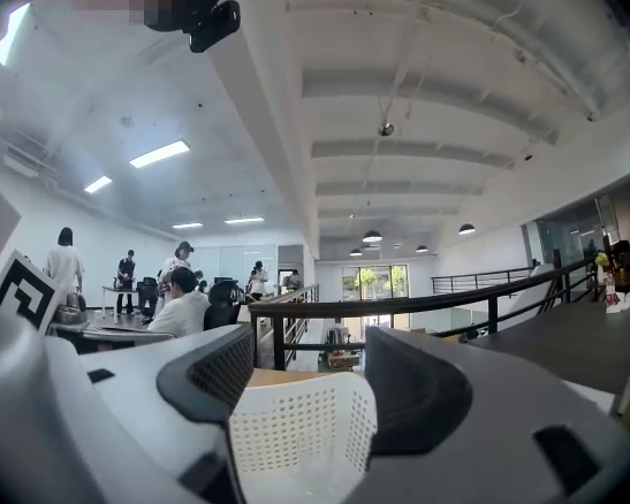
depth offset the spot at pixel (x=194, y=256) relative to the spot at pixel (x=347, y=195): 1.1 m
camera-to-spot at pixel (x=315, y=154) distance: 3.2 m
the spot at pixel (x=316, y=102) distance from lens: 2.2 m
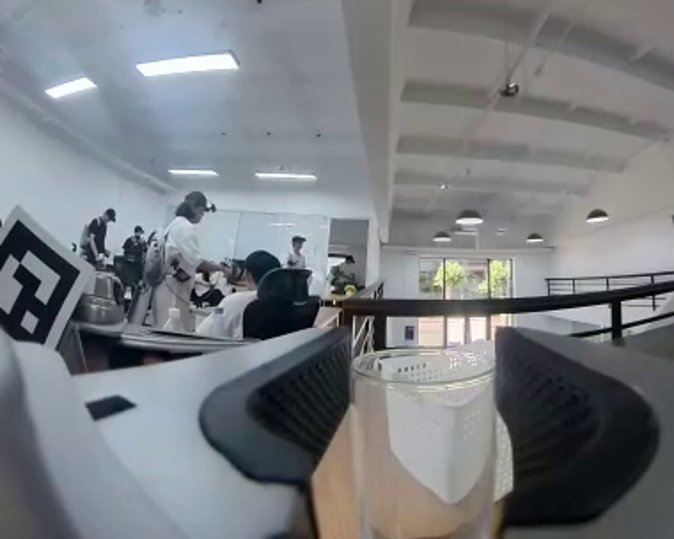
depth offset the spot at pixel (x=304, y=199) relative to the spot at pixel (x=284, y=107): 2.1 m
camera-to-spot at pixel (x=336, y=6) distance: 2.0 m
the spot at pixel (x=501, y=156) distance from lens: 4.2 m
